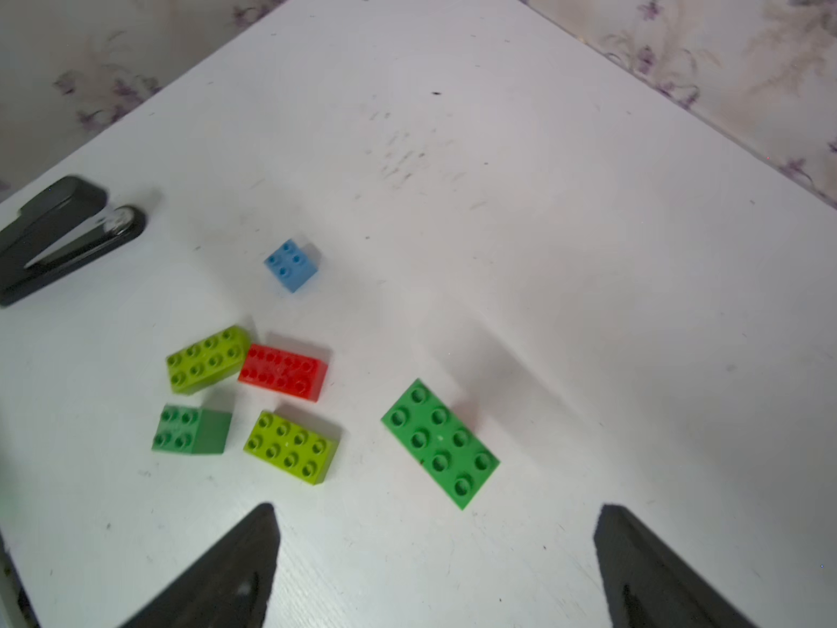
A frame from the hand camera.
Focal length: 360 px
**Question:** Reading this photo right to left, which comes first, the green square brick at (451,453) or the wide green brick at (211,359)?
Options: the green square brick | the wide green brick
**Answer:** the green square brick

**Question:** If the photo were rotated 90 degrees clockwise, which would be further right: the blue brick at (290,263) or the green square brick at (451,453)?
Options: the green square brick | the blue brick
**Answer:** the blue brick

**Question:** Suppose the wrist-camera picture is spun 180 degrees. Of the wide green brick at (211,359) or the blue brick at (290,263), which ends up closer to the image's top?
Options: the blue brick | the wide green brick
**Answer:** the wide green brick

**Question:** Suppose a calibration error shifted a marker from the wide green brick at (211,359) to the green square brick at (451,453). In which direction is the shift, left or right?
Options: right | left
**Answer:** right

**Question:** If the blue brick at (290,263) must end up exactly halfway across the photo, which way does it travel, right or left?
Options: right | left
**Answer:** right

